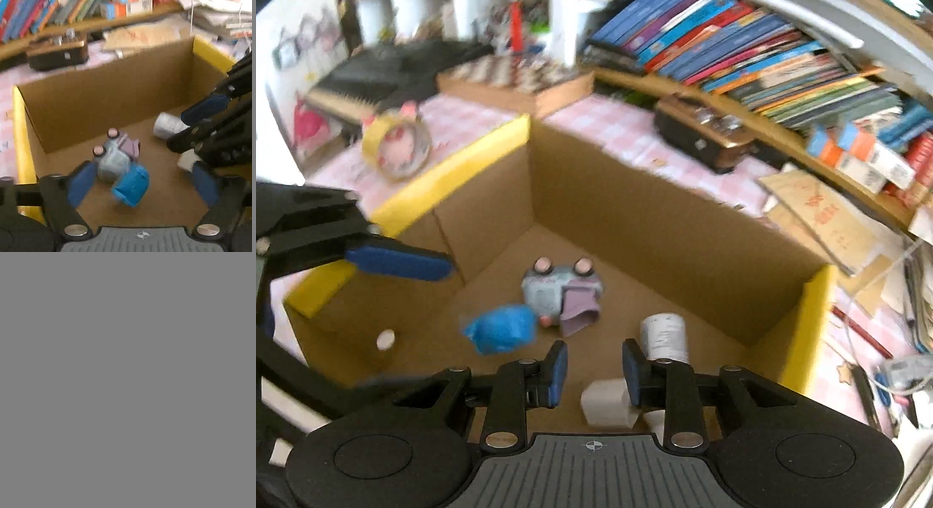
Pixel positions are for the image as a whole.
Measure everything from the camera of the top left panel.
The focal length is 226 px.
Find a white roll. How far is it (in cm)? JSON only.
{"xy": [168, 125], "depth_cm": 28.6}
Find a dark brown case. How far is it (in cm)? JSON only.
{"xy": [57, 53], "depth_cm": 43.3}
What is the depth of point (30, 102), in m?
0.229
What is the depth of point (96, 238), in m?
0.057
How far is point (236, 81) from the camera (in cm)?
17.8
